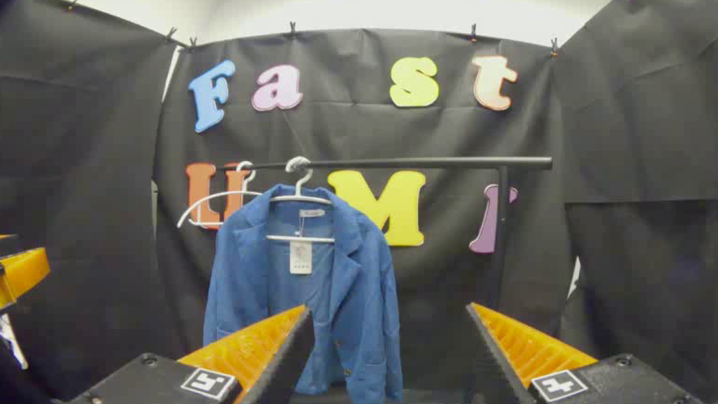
The distance from the camera to point (552, 69) is 91.0 centimetres.
The camera sees point (455, 21) at a depth of 110.6 centimetres.
The depth gap between point (598, 168) and the farther point (407, 237) is 34.2 centimetres.
From the lens, point (320, 271) is about 64.9 centimetres away.
From the lens, point (161, 72) is about 101.4 centimetres away.
Point (453, 207) lies at roughly 102.7 centimetres from the camera.
Going straight from point (161, 72) to point (320, 271) covers 123.5 centimetres.
